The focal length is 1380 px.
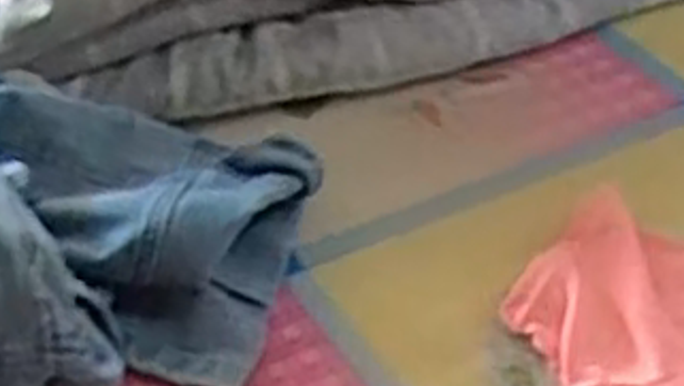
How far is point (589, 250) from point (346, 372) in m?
0.159

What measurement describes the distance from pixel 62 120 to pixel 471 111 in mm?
276

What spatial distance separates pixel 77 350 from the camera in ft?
2.128

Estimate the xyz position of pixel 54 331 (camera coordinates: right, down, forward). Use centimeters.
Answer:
(-13.5, 6.6, 64.1)

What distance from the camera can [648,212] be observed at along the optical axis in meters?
0.824

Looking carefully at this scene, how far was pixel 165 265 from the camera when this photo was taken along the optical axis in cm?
74.8

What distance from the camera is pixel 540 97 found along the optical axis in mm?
921

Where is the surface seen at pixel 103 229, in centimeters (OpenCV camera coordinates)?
(-13.2, 2.0, 75.7)

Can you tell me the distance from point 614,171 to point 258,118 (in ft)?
0.736

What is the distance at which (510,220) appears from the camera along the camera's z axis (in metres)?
0.821

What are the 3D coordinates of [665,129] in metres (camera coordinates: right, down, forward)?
(0.203, -0.041, 0.900)

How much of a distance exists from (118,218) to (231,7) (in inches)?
8.17

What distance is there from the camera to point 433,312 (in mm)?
772

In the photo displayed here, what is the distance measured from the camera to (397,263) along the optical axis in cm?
79.4

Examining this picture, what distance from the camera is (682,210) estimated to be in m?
0.828

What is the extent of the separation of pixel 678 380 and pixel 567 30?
33.3cm

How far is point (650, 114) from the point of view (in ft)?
2.981
